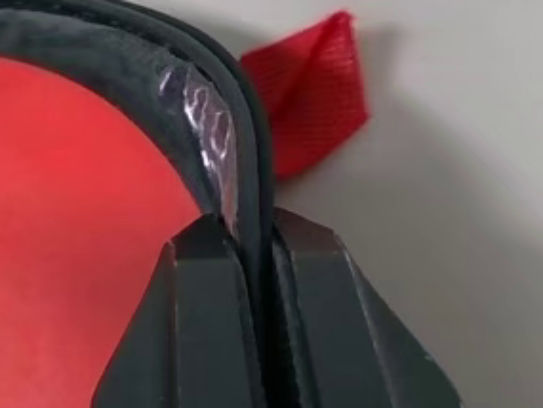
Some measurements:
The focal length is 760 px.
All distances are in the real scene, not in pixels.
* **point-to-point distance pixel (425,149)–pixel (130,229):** 5.0 centimeters
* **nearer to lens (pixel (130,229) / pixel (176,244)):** Pixel (176,244)
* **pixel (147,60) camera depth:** 12.1 centimeters
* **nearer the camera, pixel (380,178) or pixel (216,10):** Pixel (380,178)
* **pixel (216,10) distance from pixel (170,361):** 9.6 centimeters
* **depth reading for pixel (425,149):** 12.6 centimeters
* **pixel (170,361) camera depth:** 6.6 centimeters
